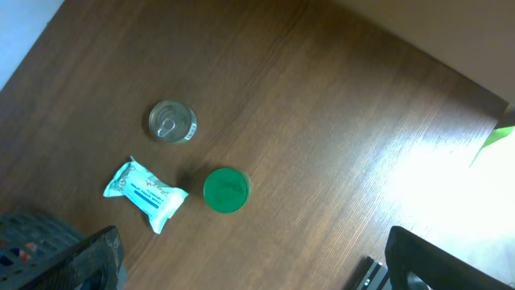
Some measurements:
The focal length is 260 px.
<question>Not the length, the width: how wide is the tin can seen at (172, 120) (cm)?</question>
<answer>8.0 cm</answer>
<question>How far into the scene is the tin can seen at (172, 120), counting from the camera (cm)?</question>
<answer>44.6 cm</answer>
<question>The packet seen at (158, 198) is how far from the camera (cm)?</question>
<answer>43.2 cm</answer>
